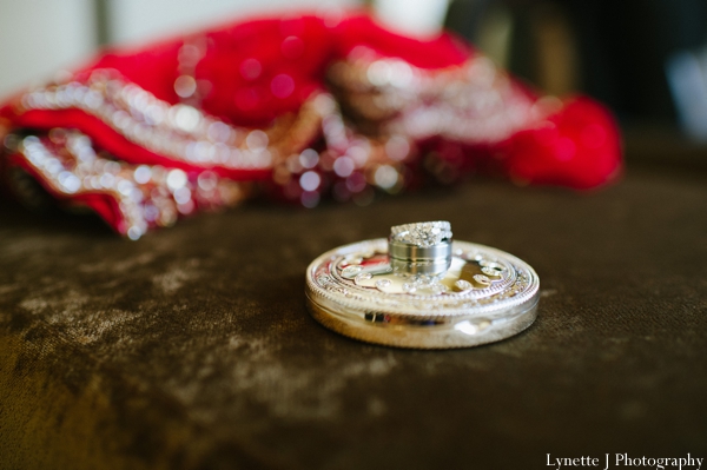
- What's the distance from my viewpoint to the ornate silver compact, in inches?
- 9.3 inches.
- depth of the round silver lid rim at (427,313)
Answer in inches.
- 8.7 inches.
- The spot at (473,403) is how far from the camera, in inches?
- 7.8 inches.
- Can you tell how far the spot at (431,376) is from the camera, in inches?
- 8.2 inches.
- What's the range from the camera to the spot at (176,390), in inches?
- 8.0 inches.
